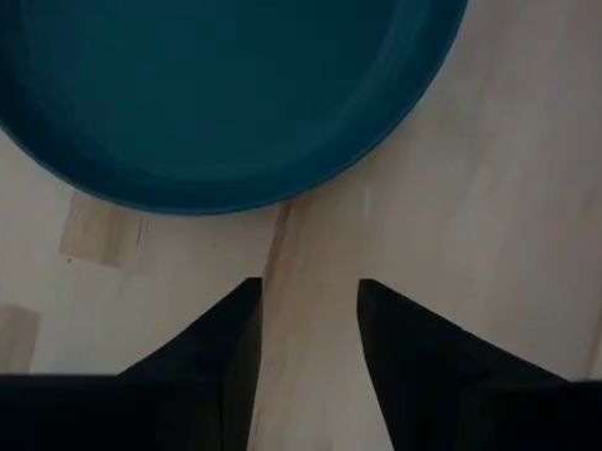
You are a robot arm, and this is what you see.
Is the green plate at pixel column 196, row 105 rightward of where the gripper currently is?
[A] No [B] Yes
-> A
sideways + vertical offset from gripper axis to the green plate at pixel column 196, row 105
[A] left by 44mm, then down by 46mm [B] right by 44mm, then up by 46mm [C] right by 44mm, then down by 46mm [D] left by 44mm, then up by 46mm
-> D
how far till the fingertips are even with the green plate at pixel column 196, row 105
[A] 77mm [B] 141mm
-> A
